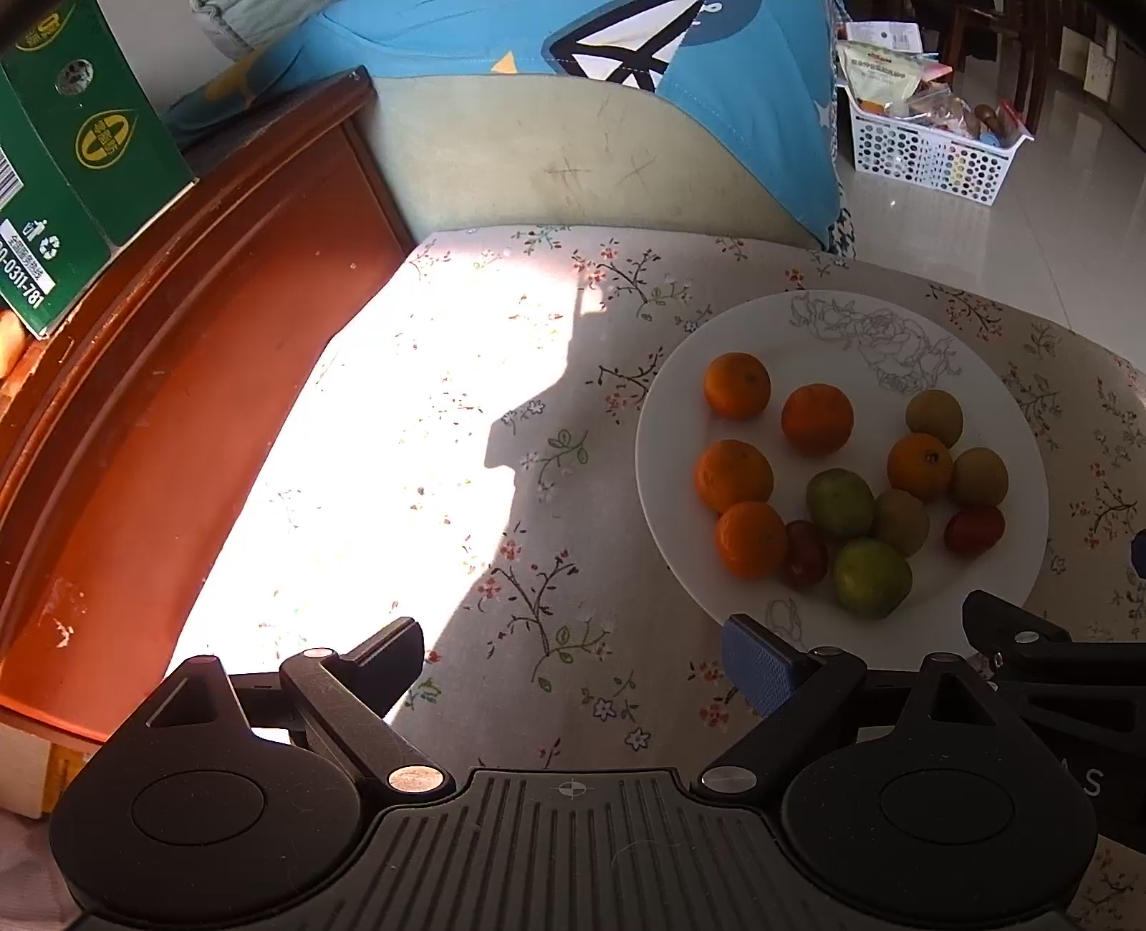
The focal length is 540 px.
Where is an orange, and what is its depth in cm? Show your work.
Pixel: (730, 473)
Edges: (695, 484), (769, 463)
Size in pixels = sqrt((769 - 695)^2 + (484 - 463)^2) = 77 px
Real size: about 3.2 cm
Depth = focal length * real size / size in pixels = 540 * 3.2 / 77 = 22.4 cm
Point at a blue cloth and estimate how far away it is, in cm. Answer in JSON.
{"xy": [745, 69], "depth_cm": 20.4}
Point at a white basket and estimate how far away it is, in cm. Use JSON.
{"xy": [925, 156], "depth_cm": 75.9}
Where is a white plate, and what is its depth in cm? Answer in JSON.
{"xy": [869, 347], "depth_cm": 24.4}
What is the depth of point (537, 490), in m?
0.25
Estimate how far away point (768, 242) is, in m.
0.30
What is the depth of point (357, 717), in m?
0.08
